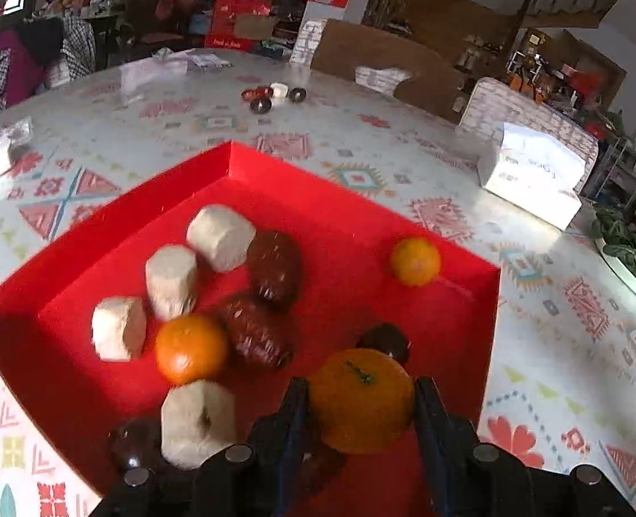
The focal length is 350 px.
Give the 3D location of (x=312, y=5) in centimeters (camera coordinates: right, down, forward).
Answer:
(-10.6, -187.8, 208.7)

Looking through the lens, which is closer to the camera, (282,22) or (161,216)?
(161,216)

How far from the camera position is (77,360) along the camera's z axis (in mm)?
140

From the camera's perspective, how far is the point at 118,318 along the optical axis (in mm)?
136

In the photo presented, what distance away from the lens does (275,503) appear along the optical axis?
0.060m

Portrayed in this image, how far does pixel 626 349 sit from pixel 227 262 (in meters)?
0.377

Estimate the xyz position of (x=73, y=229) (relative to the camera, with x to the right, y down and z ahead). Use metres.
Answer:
(-0.140, -0.020, 0.162)

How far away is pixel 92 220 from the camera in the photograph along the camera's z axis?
0.174 m

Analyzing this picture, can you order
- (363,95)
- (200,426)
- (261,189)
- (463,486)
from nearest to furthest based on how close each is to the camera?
1. (463,486)
2. (200,426)
3. (261,189)
4. (363,95)

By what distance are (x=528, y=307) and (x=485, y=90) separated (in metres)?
0.749

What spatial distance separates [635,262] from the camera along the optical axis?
1.117ft

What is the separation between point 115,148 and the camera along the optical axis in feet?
0.987

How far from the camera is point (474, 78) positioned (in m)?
2.768

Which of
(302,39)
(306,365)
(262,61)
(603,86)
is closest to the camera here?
(306,365)

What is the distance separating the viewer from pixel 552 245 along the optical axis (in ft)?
1.151

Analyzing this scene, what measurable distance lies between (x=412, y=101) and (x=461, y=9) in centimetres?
350.3

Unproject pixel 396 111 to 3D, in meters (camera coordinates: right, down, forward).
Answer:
(0.136, -0.273, 0.587)

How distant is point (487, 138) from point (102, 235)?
0.899 m

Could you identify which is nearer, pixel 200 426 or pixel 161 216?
pixel 200 426

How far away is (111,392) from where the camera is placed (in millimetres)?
135

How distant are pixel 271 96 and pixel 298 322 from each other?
0.406 m

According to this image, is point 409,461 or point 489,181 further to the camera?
point 489,181

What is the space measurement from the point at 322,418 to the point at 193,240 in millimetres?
134
